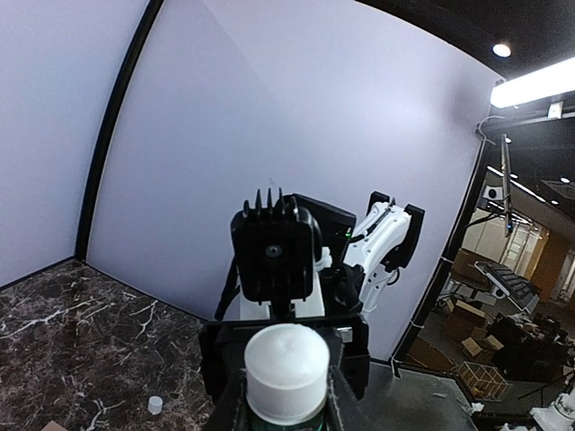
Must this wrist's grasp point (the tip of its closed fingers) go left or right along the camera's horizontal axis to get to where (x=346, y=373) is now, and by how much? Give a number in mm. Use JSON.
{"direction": "right", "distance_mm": 41}

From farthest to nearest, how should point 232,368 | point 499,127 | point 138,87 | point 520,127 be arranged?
point 138,87 → point 499,127 → point 520,127 → point 232,368

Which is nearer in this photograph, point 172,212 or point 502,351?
point 172,212

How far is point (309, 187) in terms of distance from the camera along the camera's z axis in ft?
2.50

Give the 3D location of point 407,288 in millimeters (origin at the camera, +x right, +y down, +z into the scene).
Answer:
(349, 196, 783)

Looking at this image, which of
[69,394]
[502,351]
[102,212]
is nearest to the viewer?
[69,394]

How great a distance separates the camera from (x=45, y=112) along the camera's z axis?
527mm

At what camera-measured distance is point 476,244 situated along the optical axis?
4.11 metres

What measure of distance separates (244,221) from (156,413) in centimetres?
8.8

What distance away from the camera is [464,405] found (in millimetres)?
644

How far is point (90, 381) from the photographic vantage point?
0.41 meters

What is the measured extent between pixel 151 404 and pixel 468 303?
14.039 ft

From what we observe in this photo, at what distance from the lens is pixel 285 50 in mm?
712

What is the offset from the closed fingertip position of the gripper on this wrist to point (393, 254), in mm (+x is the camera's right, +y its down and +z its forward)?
(190, 10, 409)

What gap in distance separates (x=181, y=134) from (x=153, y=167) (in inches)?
4.75

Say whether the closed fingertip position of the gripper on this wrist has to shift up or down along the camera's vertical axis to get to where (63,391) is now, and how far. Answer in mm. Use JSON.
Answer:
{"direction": "down", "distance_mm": 229}

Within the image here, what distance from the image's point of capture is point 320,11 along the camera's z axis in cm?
68.5

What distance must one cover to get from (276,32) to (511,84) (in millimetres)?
587

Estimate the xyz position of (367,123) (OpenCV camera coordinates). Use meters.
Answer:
(0.216, -0.233, 0.725)

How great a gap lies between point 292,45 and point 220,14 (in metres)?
0.22

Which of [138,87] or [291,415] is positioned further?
[138,87]

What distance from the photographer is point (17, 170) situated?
0.50 metres

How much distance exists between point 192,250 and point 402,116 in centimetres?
65.6

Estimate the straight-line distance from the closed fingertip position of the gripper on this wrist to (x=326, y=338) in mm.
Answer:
71

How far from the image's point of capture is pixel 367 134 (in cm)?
72.9

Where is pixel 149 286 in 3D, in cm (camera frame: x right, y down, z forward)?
(-38.7, 20.7, 84.5)

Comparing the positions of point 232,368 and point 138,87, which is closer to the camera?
point 232,368
